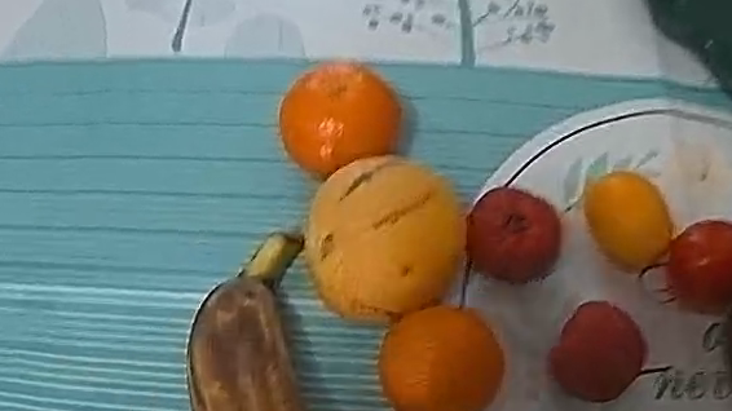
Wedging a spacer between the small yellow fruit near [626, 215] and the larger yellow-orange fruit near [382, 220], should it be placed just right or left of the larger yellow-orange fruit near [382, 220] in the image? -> right
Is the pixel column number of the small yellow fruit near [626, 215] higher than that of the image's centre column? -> yes
